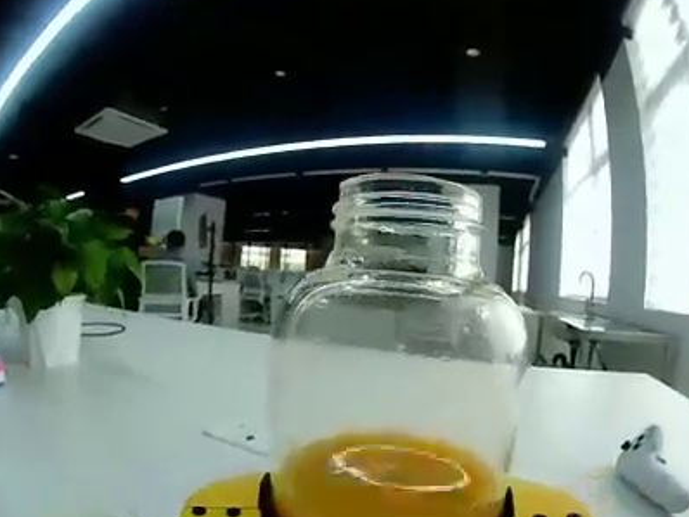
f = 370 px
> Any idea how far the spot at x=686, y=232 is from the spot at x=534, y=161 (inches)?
about 142.4 in
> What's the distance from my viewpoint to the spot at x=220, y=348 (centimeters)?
about 85.1 cm
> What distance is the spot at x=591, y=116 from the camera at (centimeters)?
about 251.5 cm
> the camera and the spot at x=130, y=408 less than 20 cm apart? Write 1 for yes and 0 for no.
0
